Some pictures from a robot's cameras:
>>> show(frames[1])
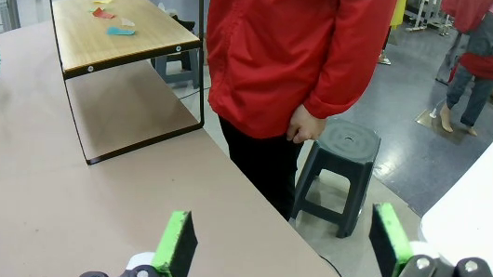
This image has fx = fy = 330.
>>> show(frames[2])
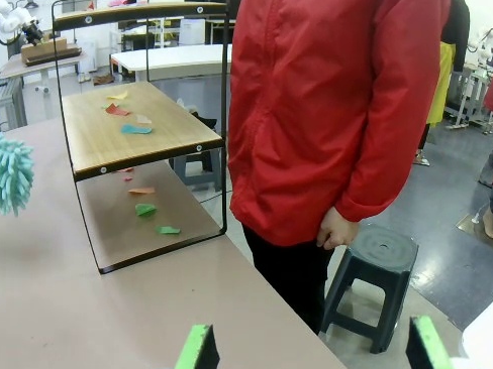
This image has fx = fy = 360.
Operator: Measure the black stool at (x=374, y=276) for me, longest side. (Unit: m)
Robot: 0.42 m
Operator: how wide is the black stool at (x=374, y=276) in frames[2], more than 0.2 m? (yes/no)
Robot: yes
